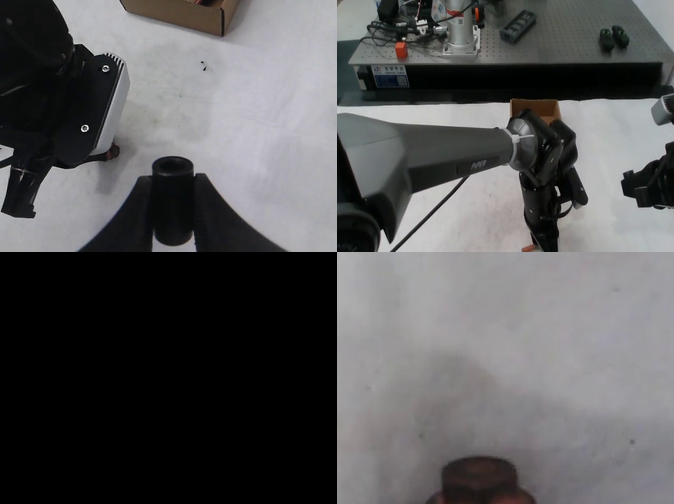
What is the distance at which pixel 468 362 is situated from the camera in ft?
0.399

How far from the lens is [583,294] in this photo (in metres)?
0.123

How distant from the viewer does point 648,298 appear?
0.125 m

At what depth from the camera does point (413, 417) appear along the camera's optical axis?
0.400 ft

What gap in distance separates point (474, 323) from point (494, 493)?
0.033 m

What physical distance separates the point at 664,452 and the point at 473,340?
46 mm

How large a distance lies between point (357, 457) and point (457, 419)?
0.070 feet

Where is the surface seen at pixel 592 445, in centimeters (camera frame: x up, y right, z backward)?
(-1.4, 1.8, -12.9)

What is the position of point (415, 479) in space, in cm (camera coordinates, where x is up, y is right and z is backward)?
(-2.1, -1.8, -12.4)

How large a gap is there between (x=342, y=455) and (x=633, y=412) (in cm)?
5.9

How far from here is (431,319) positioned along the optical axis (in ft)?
0.391

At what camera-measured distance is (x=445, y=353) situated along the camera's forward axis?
12.1 cm

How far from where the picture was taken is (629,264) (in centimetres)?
12.3

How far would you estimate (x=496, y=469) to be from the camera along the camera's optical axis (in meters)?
0.114

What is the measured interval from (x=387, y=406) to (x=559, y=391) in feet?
0.113

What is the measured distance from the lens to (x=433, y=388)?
12.2 centimetres

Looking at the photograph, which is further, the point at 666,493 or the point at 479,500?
the point at 666,493

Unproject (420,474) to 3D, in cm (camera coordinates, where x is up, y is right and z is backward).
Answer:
(-1.9, -1.7, -12.4)

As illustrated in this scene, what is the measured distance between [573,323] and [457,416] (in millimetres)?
29

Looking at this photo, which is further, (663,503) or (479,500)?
(663,503)
